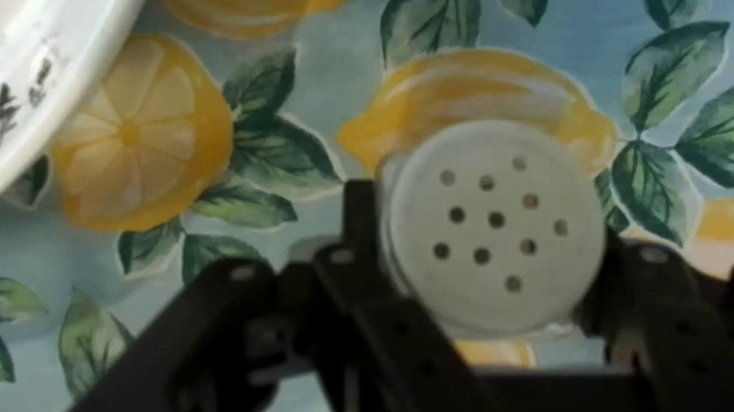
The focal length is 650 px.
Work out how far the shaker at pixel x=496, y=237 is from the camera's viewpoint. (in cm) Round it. Roughly 14 centimetres
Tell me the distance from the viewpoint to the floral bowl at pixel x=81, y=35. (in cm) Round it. Roughly 19 centimetres
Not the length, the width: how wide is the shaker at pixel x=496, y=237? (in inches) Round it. Roughly 2 inches
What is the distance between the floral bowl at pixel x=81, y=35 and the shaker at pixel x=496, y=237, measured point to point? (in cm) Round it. Roughly 13 centimetres
